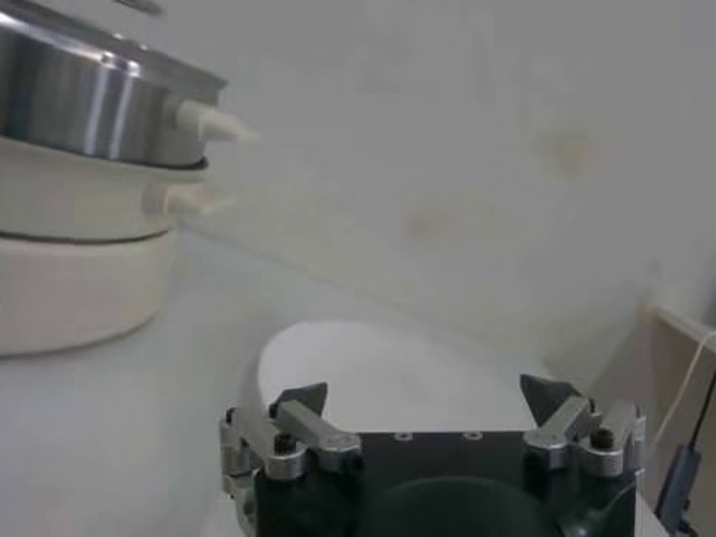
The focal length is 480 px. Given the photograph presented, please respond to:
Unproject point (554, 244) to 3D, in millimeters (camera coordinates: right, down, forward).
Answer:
(307, -38, 722)

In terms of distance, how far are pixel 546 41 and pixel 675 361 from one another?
0.52m

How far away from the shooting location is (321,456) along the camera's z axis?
14.9cm

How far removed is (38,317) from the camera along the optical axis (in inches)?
13.40

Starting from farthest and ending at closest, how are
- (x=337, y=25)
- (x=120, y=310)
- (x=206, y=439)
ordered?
(x=337, y=25)
(x=120, y=310)
(x=206, y=439)

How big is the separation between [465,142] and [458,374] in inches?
13.37

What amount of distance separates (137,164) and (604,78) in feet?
2.09

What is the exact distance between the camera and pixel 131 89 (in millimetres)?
326

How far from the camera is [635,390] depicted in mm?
767

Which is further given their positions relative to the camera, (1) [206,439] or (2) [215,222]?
(2) [215,222]

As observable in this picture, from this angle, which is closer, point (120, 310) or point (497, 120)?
point (120, 310)

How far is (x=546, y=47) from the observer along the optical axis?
661 millimetres

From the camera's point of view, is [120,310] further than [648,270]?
No

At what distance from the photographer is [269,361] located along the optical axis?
0.41 m

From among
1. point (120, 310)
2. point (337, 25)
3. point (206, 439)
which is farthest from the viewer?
point (337, 25)

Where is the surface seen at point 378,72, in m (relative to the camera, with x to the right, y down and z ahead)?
(0.030, -0.274, 0.677)

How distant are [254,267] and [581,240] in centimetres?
49.4

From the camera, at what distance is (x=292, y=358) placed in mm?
441

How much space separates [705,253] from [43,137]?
2.806ft

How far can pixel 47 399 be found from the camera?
325mm

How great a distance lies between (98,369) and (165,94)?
205 mm

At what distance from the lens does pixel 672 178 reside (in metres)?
0.70

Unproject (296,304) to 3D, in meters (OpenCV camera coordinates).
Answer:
(-0.075, 0.045, 0.618)
